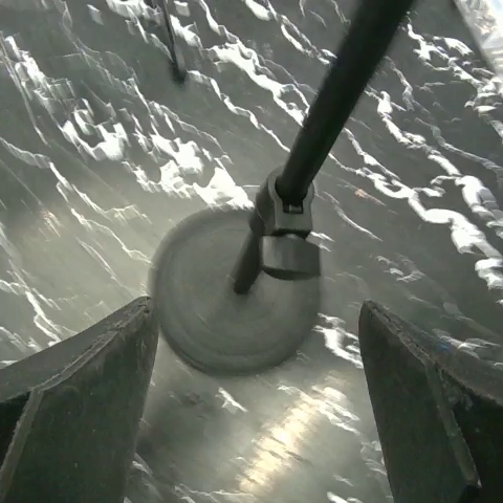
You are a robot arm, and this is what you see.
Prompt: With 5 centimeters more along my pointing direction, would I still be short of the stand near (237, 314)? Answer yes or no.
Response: Yes

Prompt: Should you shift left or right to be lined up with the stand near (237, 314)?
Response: Left

